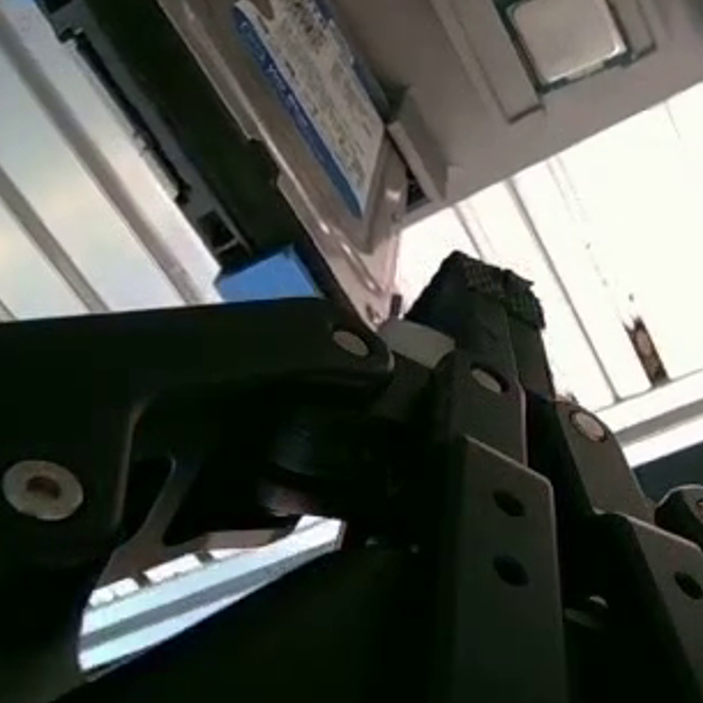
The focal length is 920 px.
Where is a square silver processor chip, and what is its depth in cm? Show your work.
Position in the image: (565, 24)
Edges: (524, 47), (610, 7)
Apparent size = sqrt((610 - 524)^2 + (47 - 7)^2) = 95 px
Real size ≈ 3.1 cm
Distance = focal length * real size / apparent size = 920 * 3.1 / 95 = 30.0 cm
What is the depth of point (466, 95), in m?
0.327
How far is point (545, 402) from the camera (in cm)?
13.5
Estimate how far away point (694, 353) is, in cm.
39.0
